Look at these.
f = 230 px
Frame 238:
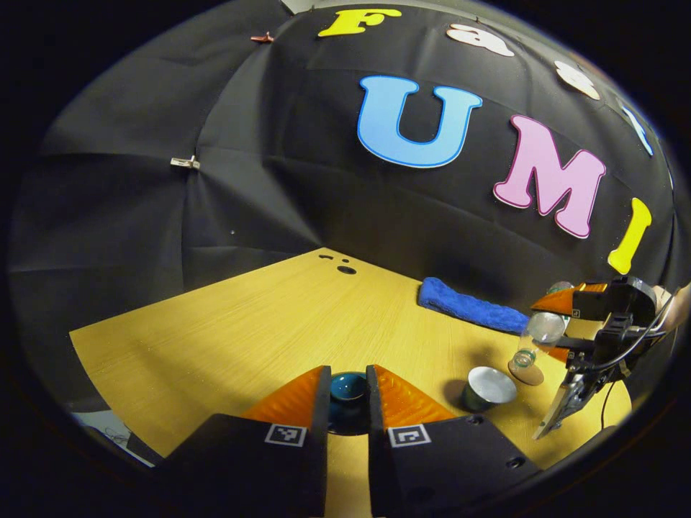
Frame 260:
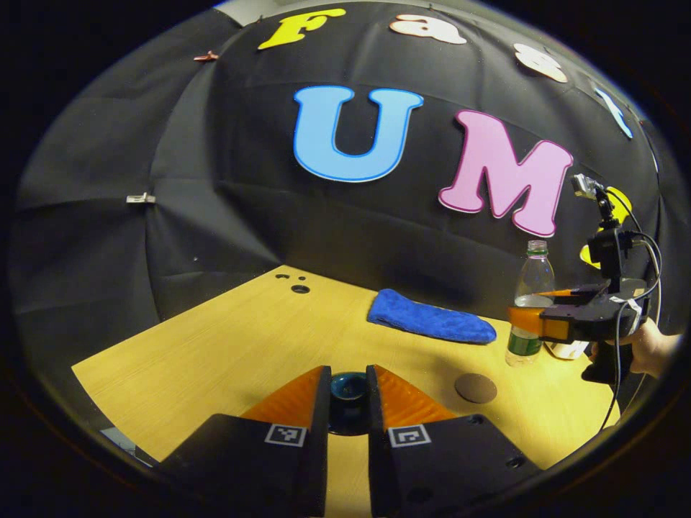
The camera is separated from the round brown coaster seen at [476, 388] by 31 cm.
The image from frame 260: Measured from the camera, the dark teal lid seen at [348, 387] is 11 cm away.
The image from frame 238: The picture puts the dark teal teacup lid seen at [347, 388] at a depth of 11 cm.
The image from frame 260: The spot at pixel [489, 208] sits 49 cm from the camera.
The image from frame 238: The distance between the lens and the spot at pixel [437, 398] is 22 cm.
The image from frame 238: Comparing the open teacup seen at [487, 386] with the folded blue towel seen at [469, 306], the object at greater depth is the folded blue towel.
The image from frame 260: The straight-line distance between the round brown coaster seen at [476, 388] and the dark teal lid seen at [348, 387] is 37 cm.
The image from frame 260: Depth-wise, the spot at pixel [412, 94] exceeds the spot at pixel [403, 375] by 6 cm.
